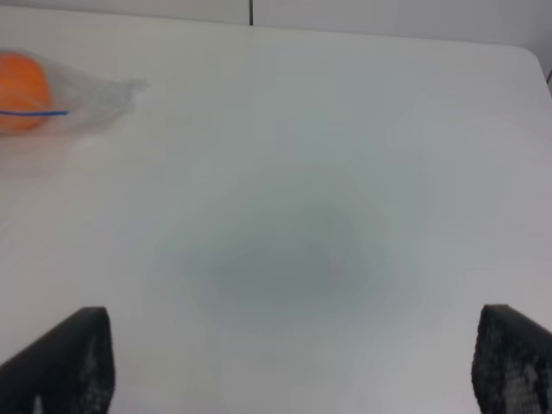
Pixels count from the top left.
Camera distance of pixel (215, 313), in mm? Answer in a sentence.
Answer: The image puts pixel (215, 313) at a depth of 387mm.
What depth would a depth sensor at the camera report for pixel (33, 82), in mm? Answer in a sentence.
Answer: The depth at pixel (33, 82) is 488mm.
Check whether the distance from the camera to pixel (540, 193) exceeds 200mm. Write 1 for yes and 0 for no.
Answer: 1
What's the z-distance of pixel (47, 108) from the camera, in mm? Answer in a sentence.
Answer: The range from the camera to pixel (47, 108) is 502mm.
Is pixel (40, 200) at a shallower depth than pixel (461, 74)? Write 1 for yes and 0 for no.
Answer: 1
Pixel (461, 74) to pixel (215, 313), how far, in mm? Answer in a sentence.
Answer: Measured point to point, pixel (461, 74) and pixel (215, 313) are 409mm apart.
